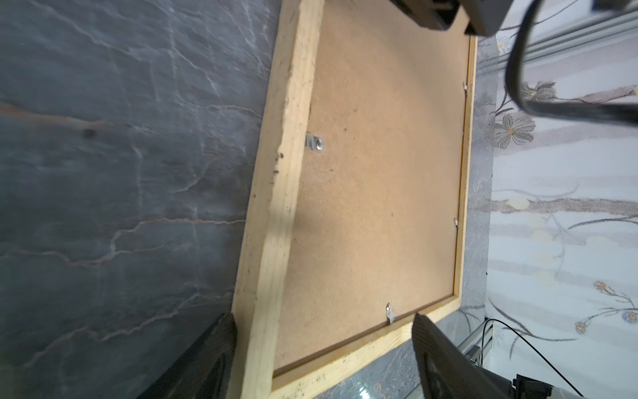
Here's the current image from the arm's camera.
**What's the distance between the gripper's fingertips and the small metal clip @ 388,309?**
0.118 m.

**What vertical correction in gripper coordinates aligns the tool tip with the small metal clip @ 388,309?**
Down 0.079 m.

